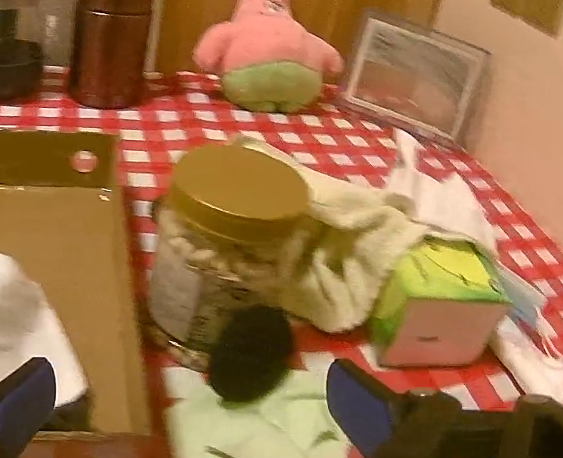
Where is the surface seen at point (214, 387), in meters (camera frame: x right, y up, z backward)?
(-0.040, -0.100, -0.317)

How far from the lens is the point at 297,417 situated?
341 millimetres

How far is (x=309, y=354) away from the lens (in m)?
0.399

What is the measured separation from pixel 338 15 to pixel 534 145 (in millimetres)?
398

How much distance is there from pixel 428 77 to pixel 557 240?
1.049 feet

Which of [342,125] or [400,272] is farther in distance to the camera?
[342,125]

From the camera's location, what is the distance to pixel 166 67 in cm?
82.2

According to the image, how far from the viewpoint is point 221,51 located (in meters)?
0.707

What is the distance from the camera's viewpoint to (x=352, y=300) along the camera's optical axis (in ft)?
1.404

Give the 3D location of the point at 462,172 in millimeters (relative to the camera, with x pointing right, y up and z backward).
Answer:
(278, 85, -757)

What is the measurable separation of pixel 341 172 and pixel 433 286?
318 millimetres

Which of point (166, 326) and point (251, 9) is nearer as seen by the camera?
point (166, 326)

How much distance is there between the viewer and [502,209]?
69.3 centimetres

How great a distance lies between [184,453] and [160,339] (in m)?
0.091

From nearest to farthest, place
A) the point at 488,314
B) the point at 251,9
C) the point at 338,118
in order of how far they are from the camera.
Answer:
the point at 488,314, the point at 251,9, the point at 338,118

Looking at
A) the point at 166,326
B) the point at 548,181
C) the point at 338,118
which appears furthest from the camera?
the point at 338,118

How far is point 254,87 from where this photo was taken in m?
0.720

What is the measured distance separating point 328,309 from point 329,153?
31.8 centimetres

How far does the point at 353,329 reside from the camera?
43.2 cm

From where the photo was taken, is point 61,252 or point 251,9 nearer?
point 61,252

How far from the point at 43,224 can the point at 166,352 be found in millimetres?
181

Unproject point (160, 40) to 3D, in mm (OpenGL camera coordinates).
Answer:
(-189, 308, -791)

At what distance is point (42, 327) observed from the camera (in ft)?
1.101
